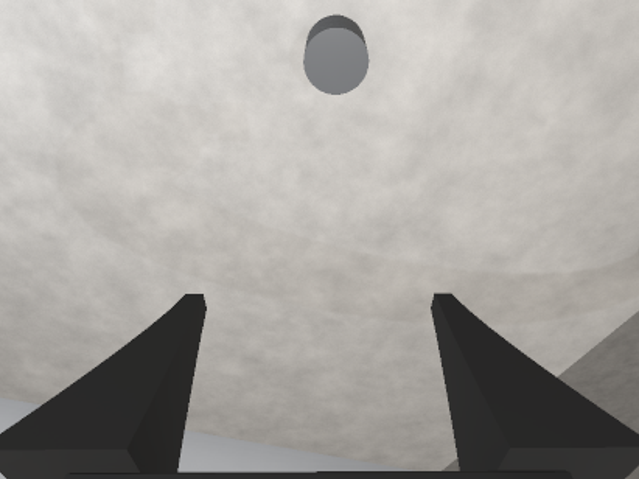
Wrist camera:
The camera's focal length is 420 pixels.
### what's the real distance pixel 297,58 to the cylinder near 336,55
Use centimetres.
6.1cm

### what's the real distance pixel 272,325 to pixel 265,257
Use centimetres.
13.8cm

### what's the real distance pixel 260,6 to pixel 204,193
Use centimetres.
21.2cm

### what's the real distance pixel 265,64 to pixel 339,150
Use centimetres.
11.5cm

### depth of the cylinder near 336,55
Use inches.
13.3in

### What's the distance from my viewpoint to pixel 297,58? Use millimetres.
385mm

